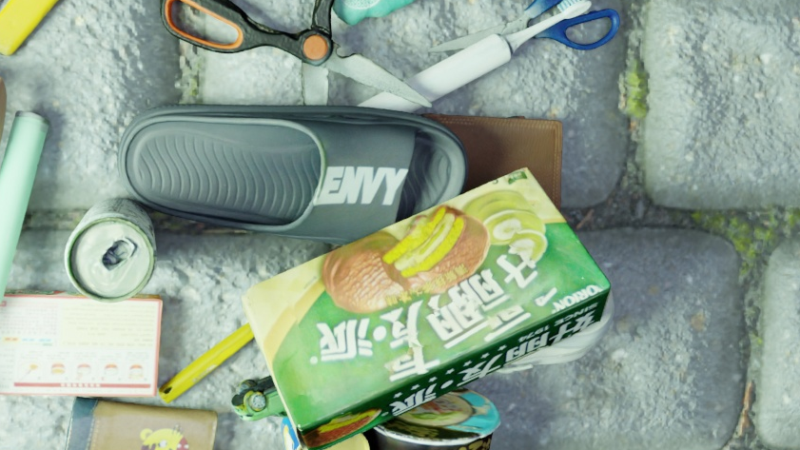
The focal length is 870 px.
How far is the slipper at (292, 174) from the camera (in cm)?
64.9
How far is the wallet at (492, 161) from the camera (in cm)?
72.5
